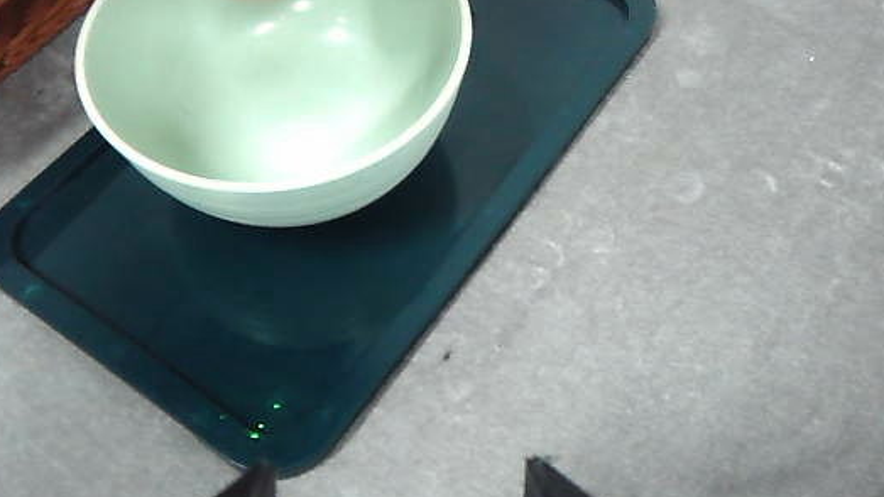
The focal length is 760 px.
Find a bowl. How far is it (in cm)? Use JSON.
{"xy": [274, 65], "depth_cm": 31.2}
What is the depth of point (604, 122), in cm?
31.6
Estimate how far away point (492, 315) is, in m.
0.28
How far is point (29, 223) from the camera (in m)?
0.30
